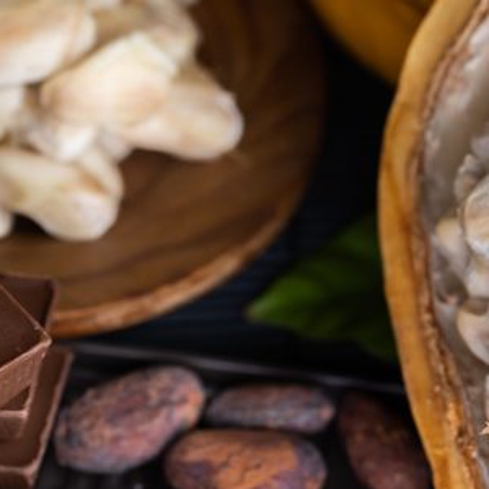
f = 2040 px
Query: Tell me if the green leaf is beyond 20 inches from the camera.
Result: No
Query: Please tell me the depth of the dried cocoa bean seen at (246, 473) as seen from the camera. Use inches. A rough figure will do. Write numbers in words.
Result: Twelve inches
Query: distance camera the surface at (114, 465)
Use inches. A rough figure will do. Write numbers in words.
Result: Twelve inches
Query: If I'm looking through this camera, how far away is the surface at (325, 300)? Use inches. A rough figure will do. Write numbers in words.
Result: Thirteen inches
